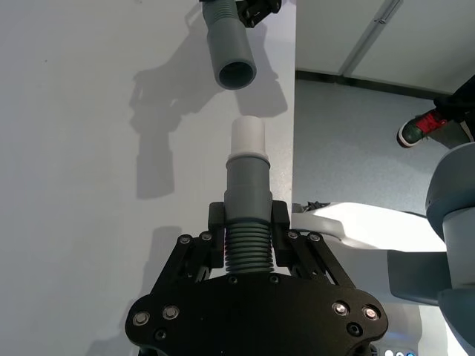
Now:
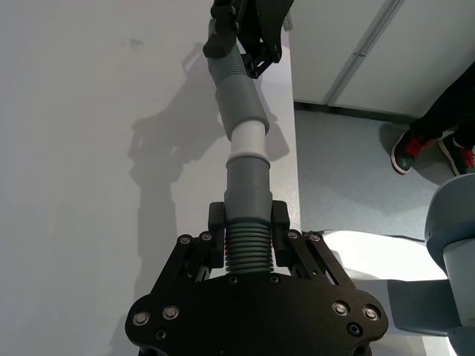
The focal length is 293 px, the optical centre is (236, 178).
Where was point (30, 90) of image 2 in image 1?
[35, 41]
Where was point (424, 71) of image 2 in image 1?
[449, 40]
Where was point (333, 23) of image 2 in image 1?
out of view
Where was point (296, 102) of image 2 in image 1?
[311, 72]
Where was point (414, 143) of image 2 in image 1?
[432, 118]
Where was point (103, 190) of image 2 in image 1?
[103, 139]
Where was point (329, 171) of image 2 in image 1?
[340, 144]
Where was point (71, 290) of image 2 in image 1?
[72, 226]
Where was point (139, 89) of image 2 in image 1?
[141, 42]
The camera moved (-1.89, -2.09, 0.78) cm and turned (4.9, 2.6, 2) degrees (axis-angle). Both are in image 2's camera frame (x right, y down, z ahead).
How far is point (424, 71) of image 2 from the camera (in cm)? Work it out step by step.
Same point in image 1: (449, 40)
Lens distortion: small
Without the rotation = (449, 40) rotated by (-4.9, -2.6, -2) degrees = (418, 67)
Parallax in x = 418 - 424 = -6 px, too small to triangulate
Depth ≈ 123.7 cm
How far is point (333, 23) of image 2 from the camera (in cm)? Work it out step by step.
Same point in image 1: out of view, so can't triangulate
Depth ≈ 104.9 cm
